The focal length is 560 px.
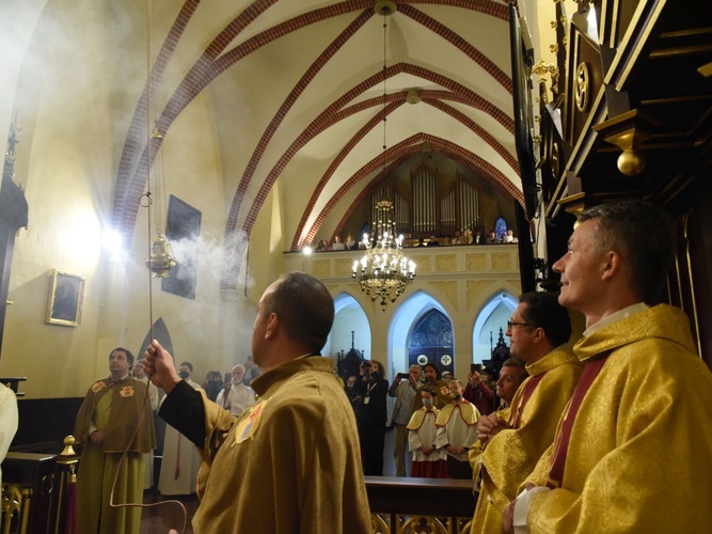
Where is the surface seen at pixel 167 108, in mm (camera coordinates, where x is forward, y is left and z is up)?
(9187, 3089, 2593)

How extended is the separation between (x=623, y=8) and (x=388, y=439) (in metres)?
12.2

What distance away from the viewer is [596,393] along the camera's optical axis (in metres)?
1.21

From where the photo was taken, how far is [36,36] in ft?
24.3

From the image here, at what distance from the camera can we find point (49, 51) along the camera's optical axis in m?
7.61

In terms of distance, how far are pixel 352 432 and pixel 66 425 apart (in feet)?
23.9

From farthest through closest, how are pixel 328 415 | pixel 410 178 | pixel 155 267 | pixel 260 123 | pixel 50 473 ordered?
pixel 410 178 → pixel 260 123 → pixel 155 267 → pixel 50 473 → pixel 328 415

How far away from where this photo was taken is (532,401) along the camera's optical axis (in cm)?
202

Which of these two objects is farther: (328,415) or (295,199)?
(295,199)

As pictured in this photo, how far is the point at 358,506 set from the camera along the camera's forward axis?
1.48 metres

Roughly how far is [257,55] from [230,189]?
2.84 m

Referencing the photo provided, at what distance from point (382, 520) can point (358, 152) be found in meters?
13.2

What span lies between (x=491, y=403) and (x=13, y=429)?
540 centimetres

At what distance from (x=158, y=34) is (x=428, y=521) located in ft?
26.2

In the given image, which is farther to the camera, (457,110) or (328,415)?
(457,110)

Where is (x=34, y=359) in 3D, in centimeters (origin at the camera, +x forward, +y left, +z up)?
(726, 415, -119)

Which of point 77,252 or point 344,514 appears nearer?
point 344,514

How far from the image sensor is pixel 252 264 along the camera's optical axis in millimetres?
13348

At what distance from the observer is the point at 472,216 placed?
16390 mm

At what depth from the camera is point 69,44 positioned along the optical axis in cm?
793

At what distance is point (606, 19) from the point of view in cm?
159

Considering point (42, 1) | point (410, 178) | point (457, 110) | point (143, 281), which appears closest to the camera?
point (42, 1)

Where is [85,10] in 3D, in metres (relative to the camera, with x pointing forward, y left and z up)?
(8.10, 3.89, 3.70)
